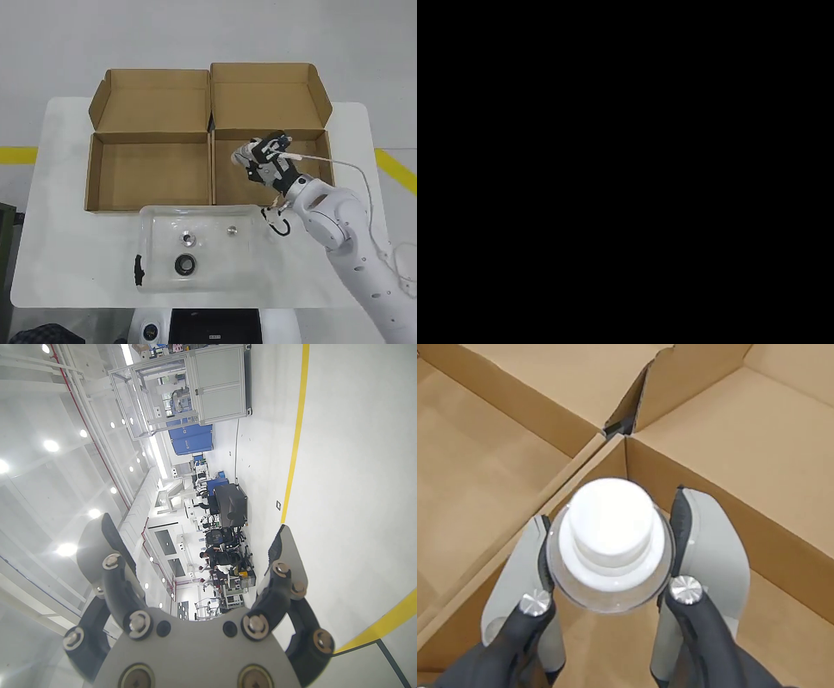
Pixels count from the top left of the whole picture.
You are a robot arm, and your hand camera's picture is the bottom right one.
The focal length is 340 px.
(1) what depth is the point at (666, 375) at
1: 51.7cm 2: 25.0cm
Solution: 2
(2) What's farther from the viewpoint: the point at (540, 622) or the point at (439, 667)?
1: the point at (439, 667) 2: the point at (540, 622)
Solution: 1
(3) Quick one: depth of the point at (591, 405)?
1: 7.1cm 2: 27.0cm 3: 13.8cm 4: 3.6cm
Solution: 2
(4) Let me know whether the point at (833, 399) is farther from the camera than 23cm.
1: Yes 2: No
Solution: 1
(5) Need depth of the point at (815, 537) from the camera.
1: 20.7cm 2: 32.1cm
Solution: 1
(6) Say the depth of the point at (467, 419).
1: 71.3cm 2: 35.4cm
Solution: 2
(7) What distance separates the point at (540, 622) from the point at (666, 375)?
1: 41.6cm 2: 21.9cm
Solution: 2
